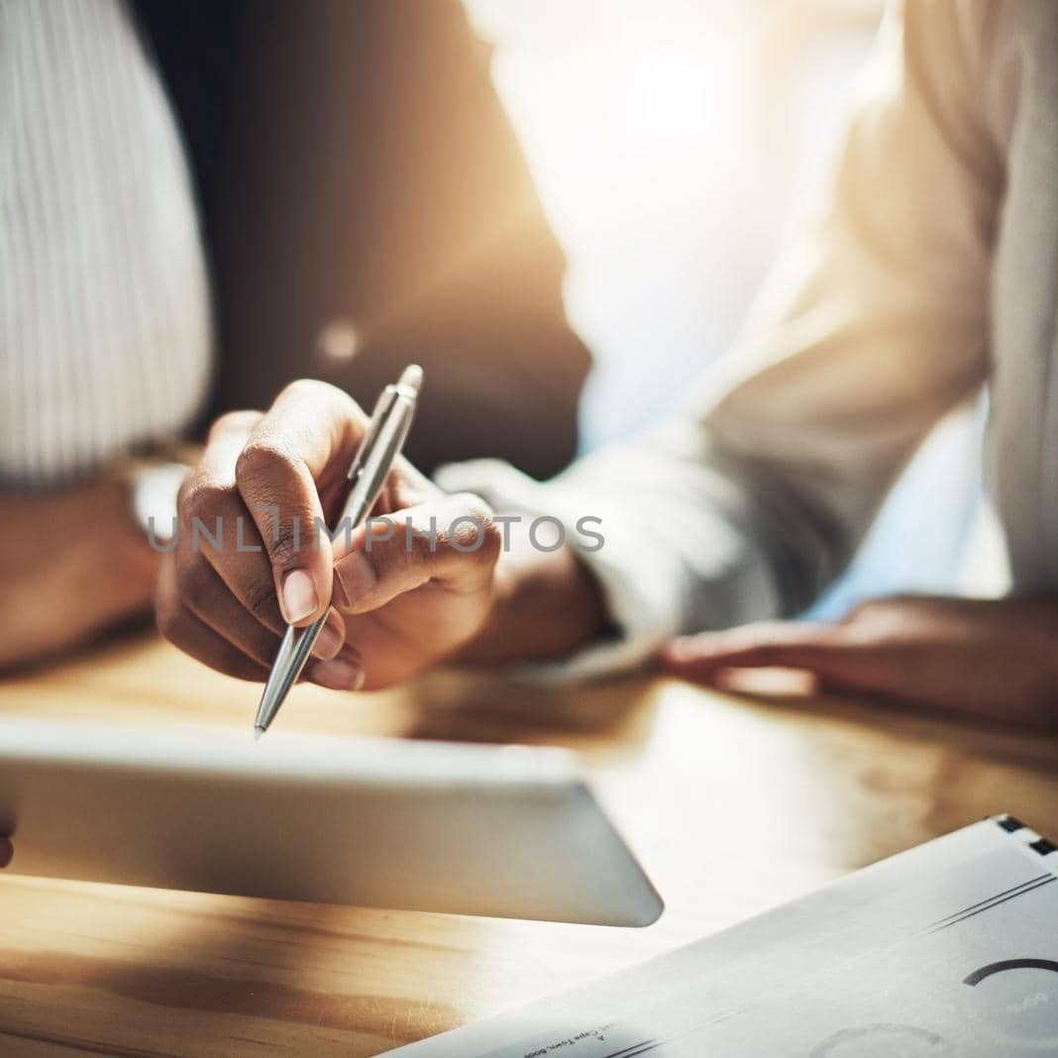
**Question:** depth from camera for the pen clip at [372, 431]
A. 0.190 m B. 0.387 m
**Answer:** B. 0.387 m

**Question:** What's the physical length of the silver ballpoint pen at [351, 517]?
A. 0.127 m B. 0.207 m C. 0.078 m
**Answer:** A. 0.127 m

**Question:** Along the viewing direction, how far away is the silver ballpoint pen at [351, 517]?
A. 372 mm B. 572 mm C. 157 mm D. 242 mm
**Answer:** A. 372 mm

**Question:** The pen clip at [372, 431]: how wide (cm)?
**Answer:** 0.4 cm

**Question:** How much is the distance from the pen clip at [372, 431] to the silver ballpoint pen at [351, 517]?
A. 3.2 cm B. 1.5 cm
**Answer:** A. 3.2 cm

